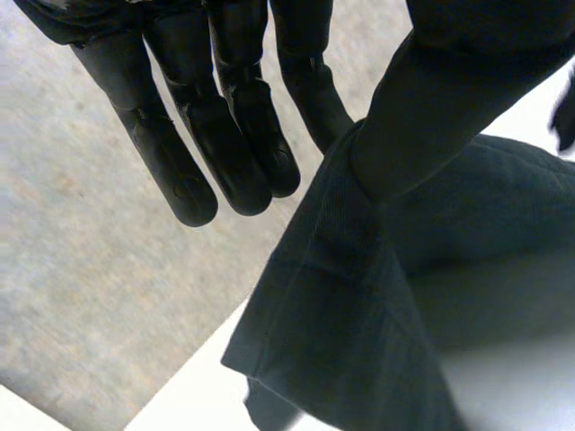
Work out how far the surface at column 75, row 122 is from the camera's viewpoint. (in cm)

~62.9 cm

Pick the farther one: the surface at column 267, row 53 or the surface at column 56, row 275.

The surface at column 267, row 53

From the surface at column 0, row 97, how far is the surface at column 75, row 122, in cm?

~11.4 cm

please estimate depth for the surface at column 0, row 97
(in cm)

~58.7 cm

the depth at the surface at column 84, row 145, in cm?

~63.6 cm

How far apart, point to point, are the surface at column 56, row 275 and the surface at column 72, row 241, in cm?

~6.7 cm

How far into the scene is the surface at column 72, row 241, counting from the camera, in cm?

~63.8 cm

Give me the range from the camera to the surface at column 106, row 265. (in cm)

~66.0 cm

